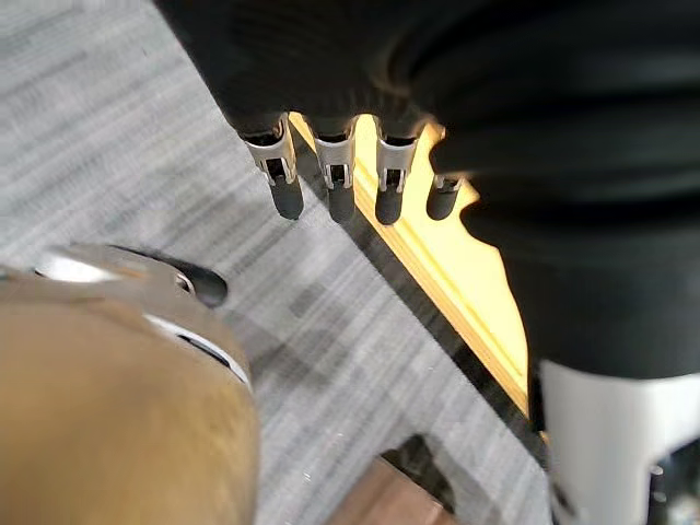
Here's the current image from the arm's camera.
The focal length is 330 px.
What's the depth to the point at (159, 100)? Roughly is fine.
Depth: 53 cm.
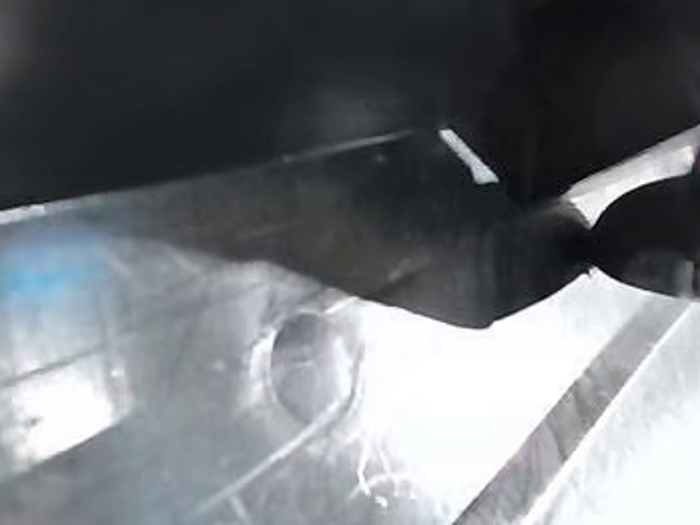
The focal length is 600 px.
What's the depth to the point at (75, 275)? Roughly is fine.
Depth: 7 cm.
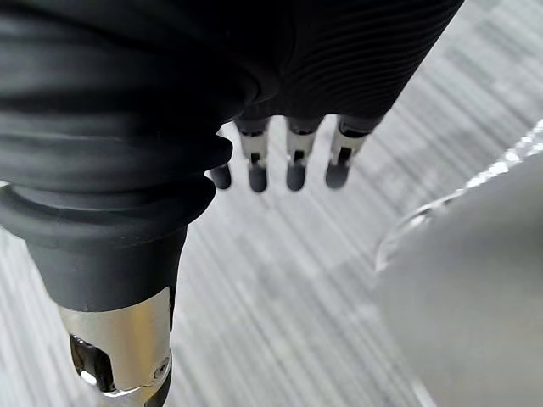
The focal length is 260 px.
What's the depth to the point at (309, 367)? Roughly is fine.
Depth: 61 cm.
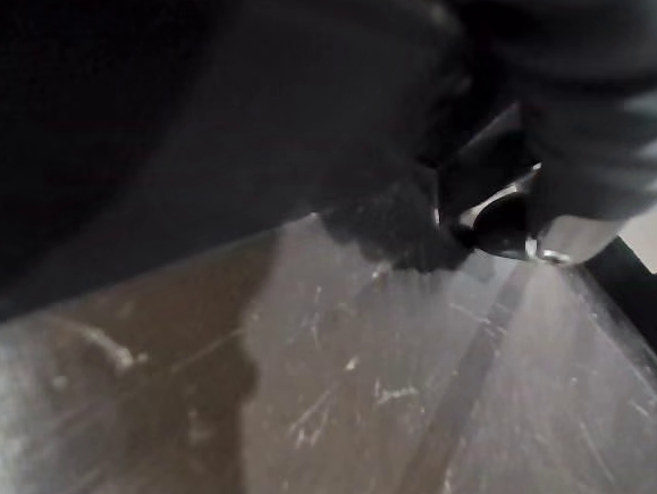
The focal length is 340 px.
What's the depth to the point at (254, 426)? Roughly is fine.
Depth: 6 cm.
